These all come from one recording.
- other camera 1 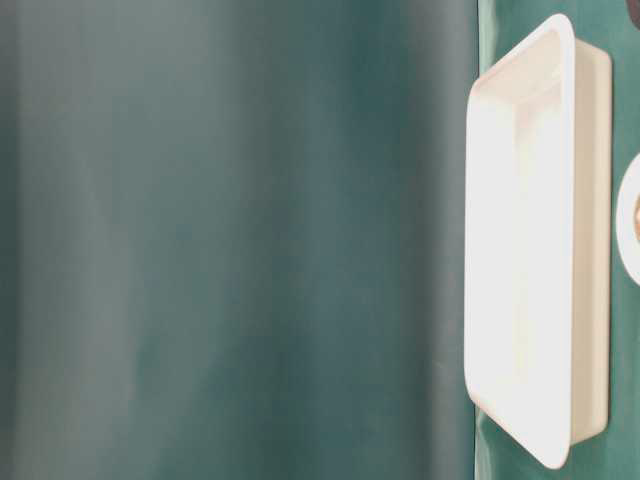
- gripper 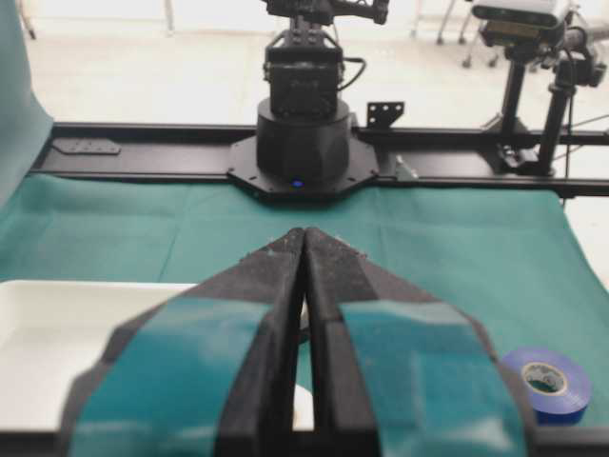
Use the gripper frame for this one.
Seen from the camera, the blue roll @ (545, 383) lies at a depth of 0.466 m.
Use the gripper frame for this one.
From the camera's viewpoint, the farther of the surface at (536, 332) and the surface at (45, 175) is the surface at (45, 175).
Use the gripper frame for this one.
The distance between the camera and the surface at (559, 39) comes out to 0.743 m.
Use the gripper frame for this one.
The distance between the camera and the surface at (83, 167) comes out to 0.870 m.
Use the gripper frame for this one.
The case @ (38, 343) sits 0.091 m from the camera.
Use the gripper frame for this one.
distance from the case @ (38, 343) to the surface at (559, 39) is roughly 0.786 m
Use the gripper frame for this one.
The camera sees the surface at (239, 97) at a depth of 2.975 m.
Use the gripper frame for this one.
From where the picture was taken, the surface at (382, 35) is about 4.002 m away.
